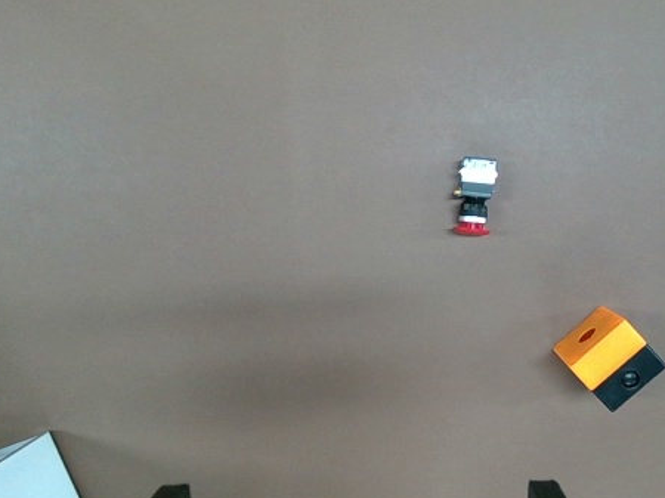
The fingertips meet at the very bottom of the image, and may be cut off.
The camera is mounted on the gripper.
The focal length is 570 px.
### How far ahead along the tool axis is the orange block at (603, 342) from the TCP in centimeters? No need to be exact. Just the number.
39

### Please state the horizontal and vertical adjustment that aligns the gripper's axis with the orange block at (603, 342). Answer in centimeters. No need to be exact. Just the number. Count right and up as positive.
21, -4

